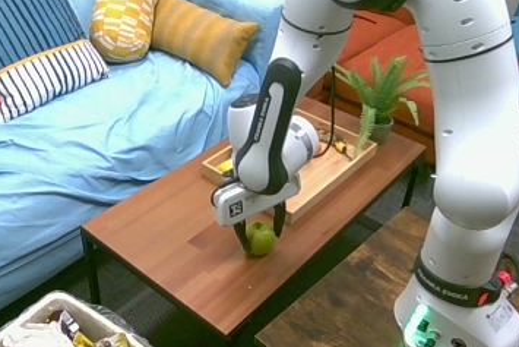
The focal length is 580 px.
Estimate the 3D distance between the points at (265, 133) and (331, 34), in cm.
19.1
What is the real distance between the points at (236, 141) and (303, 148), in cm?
13.7
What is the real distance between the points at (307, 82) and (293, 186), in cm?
35.8
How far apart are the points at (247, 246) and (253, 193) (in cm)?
12.9
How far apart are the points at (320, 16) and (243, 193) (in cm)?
41.8
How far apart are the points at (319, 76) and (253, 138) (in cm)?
15.0
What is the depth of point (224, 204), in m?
1.150
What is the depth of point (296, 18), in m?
0.891
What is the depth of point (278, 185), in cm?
99.5
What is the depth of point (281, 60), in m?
0.910
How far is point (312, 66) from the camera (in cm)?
90.3
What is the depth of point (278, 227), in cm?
126.7
